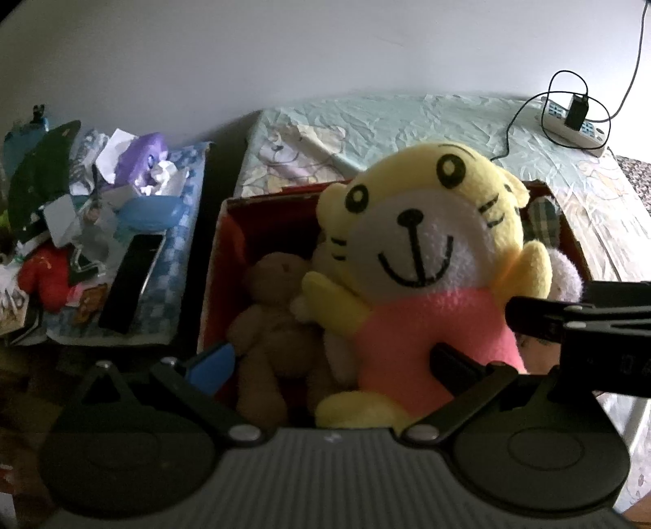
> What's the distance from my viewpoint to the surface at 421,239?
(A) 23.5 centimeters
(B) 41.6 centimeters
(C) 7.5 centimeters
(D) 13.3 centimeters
(D) 13.3 centimeters
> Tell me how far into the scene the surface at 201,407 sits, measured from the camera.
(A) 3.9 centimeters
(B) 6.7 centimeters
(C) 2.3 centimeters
(B) 6.7 centimeters
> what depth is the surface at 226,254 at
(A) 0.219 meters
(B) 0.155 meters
(A) 0.219 meters
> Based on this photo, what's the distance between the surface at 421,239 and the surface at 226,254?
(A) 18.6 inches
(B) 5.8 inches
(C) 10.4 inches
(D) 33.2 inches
(B) 5.8 inches
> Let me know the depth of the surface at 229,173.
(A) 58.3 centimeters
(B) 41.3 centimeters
(A) 58.3 centimeters
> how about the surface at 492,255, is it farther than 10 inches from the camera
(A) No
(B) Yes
(A) No
